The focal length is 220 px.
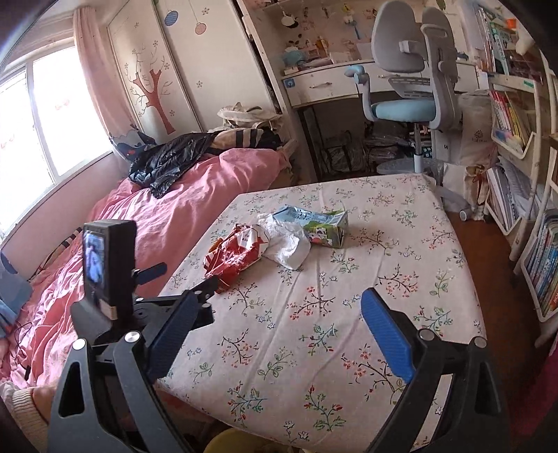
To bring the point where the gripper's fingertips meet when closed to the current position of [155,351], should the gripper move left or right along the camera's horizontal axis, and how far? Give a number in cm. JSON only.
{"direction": "left", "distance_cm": 4.9}

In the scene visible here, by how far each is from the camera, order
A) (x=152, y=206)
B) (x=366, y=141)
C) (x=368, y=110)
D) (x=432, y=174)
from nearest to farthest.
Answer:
1. (x=152, y=206)
2. (x=368, y=110)
3. (x=432, y=174)
4. (x=366, y=141)

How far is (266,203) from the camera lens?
511mm

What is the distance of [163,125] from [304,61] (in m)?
1.174

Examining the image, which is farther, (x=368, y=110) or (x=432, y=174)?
(x=432, y=174)

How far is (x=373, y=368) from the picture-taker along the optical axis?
16.1 cm

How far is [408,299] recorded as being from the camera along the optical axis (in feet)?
0.673

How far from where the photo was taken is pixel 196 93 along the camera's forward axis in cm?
117.9

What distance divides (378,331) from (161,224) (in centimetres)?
53.3

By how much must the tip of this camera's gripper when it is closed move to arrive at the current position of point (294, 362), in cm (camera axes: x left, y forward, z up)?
(-1.5, 6.7, -9.9)

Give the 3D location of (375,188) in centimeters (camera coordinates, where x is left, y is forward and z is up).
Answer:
(-20.2, 41.3, 9.6)

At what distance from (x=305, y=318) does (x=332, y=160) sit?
142.0 centimetres

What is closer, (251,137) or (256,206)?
(256,206)

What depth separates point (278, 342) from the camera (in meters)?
0.224

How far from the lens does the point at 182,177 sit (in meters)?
0.754

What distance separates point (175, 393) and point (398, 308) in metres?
0.292

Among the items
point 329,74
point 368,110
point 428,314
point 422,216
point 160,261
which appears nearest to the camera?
point 428,314

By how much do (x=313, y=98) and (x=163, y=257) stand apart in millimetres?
1149

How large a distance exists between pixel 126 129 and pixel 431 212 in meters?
1.792

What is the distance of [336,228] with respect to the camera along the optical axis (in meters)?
0.296

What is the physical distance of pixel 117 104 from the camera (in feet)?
3.435

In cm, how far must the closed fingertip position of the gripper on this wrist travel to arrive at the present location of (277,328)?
13.5

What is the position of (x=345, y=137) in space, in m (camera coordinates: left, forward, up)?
(-0.519, 1.491, 0.754)

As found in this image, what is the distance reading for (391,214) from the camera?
33.7 cm

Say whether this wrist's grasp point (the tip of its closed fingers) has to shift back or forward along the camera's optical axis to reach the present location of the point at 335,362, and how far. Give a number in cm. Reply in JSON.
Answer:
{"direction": "forward", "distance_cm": 5.3}

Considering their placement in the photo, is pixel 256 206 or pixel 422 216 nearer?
pixel 422 216

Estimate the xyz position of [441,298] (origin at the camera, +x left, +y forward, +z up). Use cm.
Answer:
(-18.5, 18.5, -7.4)
